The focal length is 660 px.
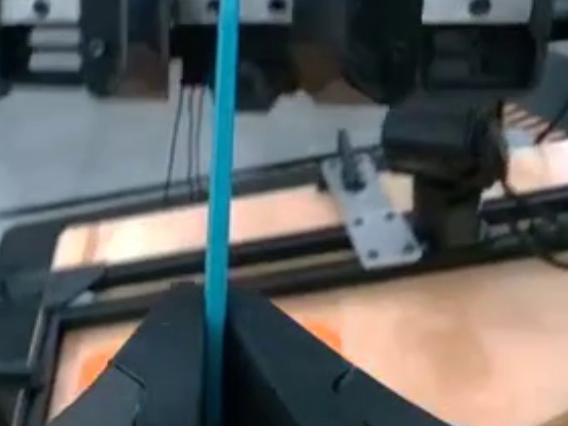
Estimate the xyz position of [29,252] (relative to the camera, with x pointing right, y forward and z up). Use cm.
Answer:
(-89.1, 219.1, -14.0)

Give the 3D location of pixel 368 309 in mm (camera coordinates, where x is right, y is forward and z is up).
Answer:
(67, 579, -81)

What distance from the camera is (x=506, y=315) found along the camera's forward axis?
0.560 metres

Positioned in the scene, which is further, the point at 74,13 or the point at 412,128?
the point at 412,128

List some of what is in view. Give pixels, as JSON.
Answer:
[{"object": "blue-handled spoon", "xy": [222, 140]}]

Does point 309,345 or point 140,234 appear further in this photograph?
point 140,234

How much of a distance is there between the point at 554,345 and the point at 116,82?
437 millimetres

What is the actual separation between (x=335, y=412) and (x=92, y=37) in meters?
0.162

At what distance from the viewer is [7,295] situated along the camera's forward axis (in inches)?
42.10

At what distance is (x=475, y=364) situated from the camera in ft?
1.713

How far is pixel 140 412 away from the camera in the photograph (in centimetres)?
6.2

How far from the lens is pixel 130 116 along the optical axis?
10.115 feet

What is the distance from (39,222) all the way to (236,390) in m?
2.461

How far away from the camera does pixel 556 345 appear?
0.530 meters

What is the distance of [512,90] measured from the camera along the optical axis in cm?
22.1

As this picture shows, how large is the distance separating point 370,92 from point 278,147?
242.7 centimetres

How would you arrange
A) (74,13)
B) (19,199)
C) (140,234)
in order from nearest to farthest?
(74,13), (140,234), (19,199)

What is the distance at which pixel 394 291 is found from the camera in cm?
59.6
